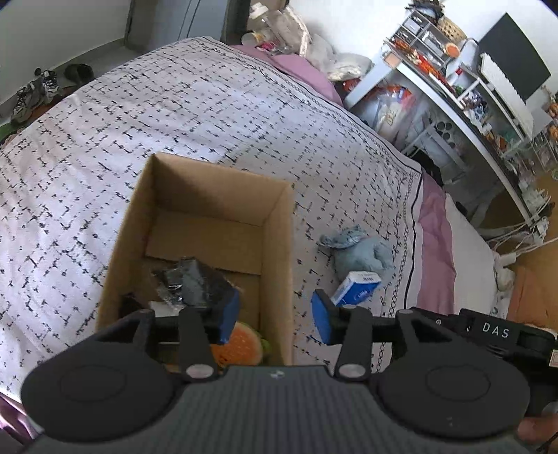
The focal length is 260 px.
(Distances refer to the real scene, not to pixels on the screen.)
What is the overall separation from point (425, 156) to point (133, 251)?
1.276 m

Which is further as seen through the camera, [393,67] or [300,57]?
[300,57]

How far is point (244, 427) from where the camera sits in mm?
41

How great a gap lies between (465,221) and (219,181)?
824 millimetres

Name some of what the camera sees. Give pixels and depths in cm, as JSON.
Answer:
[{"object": "brown cardboard box", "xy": [276, 244], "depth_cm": 28.5}, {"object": "cluttered white desk", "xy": [453, 98], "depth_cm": 64.7}, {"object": "orange-and-green plush slice", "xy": [241, 344], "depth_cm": 22.8}, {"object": "blue-and-white tissue pack", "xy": [356, 288], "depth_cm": 30.5}, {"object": "light-blue plush toy", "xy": [363, 250], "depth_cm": 34.6}, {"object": "bedspread", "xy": [209, 115], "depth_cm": 44.2}]

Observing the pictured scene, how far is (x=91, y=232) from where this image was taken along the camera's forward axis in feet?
0.878

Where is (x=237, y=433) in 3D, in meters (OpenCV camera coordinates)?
(-0.008, 0.040, 0.040)

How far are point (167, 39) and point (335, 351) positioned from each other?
5.362 feet

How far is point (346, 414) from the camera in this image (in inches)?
1.74

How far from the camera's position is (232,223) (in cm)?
33.3

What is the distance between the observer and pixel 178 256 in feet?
0.944

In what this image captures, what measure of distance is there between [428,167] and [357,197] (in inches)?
33.41

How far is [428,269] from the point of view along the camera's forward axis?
0.479 m

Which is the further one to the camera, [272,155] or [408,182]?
[408,182]

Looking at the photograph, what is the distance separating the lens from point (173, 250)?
0.946ft

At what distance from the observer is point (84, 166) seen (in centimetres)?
29.6

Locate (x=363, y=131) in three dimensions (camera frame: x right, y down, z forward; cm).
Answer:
(22.9, -26.4, 62.0)

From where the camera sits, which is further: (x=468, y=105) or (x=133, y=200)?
(x=468, y=105)
